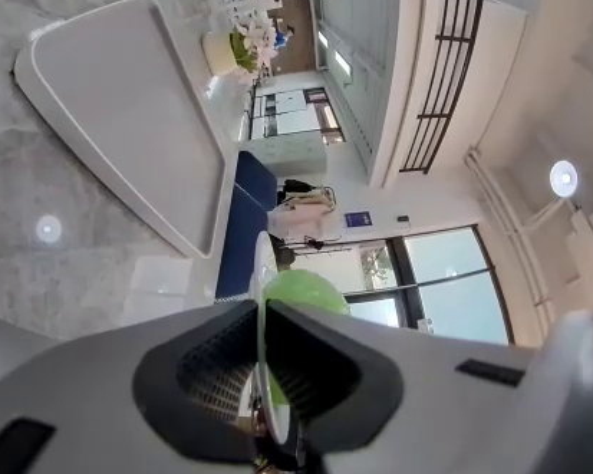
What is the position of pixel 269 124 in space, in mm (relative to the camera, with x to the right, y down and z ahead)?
(-631, -2818, 4942)

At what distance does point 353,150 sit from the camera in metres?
4.564

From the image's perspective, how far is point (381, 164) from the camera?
3651mm

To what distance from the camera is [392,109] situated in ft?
8.771

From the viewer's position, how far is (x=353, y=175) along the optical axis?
425.8cm

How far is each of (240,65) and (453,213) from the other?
4.540m

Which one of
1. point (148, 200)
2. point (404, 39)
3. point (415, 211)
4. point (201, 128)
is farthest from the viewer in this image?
point (415, 211)

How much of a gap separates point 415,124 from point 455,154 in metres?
1.508

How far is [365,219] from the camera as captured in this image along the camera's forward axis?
3.849 meters

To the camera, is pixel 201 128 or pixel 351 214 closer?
pixel 201 128

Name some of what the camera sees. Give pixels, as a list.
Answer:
- dish [263,329]
- green vegetable [305,290]

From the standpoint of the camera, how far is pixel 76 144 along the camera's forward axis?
0.119 metres

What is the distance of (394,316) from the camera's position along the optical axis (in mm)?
3351

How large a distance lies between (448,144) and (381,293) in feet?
9.924

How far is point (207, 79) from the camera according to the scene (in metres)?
0.436

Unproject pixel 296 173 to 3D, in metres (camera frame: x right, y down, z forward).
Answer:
(0.019, -1.283, 4.270)

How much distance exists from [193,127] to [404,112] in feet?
10.905

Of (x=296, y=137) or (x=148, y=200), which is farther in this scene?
(x=296, y=137)
